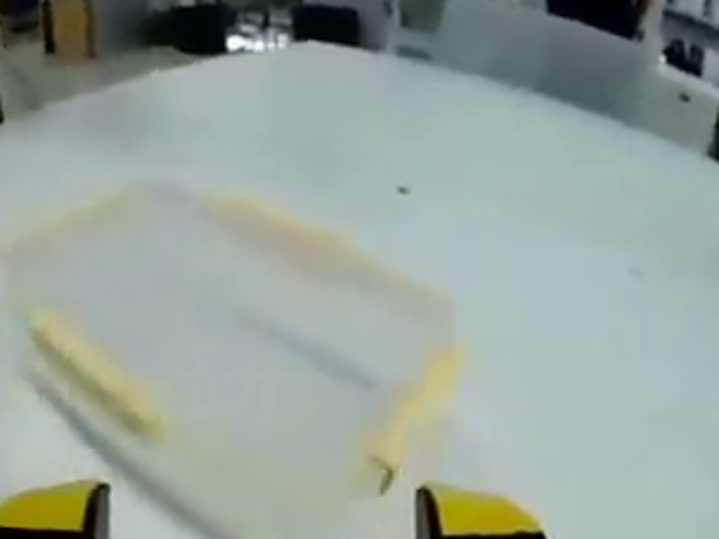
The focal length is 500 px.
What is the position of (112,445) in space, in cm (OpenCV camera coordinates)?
(-10.2, 7.7, 18.5)

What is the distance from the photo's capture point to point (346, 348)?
0.256 metres

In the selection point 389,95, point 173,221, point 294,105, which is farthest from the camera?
point 389,95

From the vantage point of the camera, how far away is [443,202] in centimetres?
41.3

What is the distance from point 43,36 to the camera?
394.4 centimetres

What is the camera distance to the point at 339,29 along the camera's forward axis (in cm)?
403.8

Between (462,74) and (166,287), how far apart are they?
810mm

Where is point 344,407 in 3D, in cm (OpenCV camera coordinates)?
(-0.6, 6.3, 22.5)

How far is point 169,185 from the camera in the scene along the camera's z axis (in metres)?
0.385

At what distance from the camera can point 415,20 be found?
87.31 inches

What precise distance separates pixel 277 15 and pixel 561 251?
16.239 ft

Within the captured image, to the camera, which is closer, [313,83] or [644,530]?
[644,530]

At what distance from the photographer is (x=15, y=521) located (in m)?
0.070

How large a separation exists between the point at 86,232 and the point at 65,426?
6.83 inches

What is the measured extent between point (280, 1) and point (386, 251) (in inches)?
196.42

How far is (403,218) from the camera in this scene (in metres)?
0.380

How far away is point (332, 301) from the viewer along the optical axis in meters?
0.287

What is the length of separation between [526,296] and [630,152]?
0.487 meters

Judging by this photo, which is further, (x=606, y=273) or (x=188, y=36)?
(x=188, y=36)

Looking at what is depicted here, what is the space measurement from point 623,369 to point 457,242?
0.492 feet

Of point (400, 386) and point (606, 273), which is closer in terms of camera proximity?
point (400, 386)

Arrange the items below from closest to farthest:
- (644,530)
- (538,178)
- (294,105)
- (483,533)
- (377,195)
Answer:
(483,533)
(644,530)
(377,195)
(538,178)
(294,105)

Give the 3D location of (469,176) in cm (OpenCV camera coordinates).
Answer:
(10.7, -8.8, 46.9)
